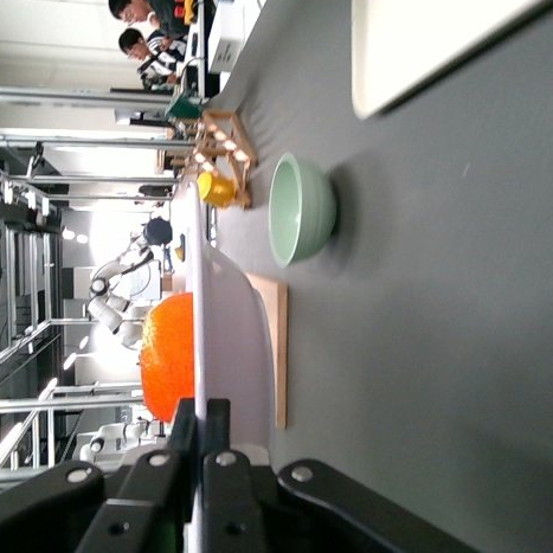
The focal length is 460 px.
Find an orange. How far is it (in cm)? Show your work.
Position in the image: (167, 372)
Opposite edges: (166, 297), (166, 420)
Apparent size = 420 - 297 = 123 px
Actual size ≈ 5.7 cm
Depth = focal length × actual size / apparent size = 460 × 5.7 / 123 = 21.3 cm
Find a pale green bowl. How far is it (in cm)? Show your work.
Position in the image: (301, 197)
Opposite edges: (302, 160), (302, 258)
Apparent size = 258 - 160 = 98 px
Actual size ≈ 11.2 cm
Depth = focal length × actual size / apparent size = 460 × 11.2 / 98 = 52.6 cm
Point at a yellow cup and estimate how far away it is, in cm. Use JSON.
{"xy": [217, 191], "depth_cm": 99.7}
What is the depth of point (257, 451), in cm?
14.0
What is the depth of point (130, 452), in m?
0.126
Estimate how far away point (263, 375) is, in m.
0.192
